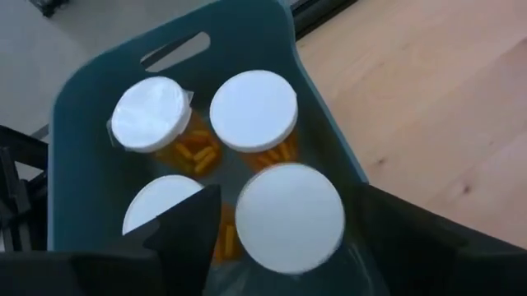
Prompt: Pushing it away from the image centre, which direction does the teal bin at pixel 100,173 go: left or right?
Response: Left

Prompt: If the teal bin at pixel 100,173 swapped spots with whatever lies at the centre of the frame, would the teal bin at pixel 100,173 head left or right?
Response: Right

